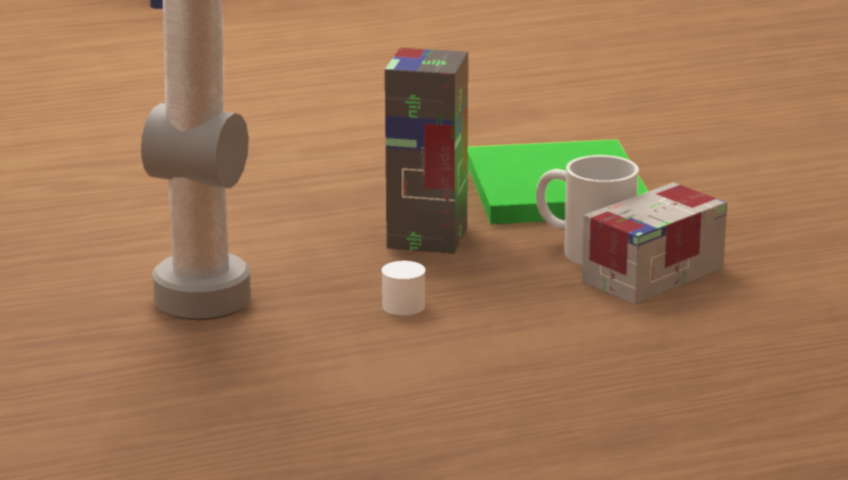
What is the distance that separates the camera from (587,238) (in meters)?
2.102

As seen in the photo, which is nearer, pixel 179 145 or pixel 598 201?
pixel 179 145

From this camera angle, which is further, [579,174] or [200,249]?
[579,174]

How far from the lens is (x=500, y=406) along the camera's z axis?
1.887 metres

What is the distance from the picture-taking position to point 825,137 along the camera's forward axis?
8.174 ft

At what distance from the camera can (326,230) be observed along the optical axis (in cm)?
224.7

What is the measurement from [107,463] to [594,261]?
1.803ft

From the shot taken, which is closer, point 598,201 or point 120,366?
point 120,366

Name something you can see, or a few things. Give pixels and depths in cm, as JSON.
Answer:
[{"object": "cylinder", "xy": [403, 288], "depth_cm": 204.7}]

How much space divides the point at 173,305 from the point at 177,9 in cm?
28.3

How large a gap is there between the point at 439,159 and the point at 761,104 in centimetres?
59.3

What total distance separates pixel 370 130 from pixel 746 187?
0.448 metres

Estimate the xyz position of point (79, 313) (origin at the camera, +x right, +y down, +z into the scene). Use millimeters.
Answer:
(-326, 70, 2064)

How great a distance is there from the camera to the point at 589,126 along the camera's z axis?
99.52 inches

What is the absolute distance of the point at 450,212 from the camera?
2173mm

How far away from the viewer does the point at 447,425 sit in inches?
73.04

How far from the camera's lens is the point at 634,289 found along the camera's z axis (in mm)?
2071

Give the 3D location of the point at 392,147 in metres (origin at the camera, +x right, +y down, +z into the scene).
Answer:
(-0.031, -0.092, 2.158)
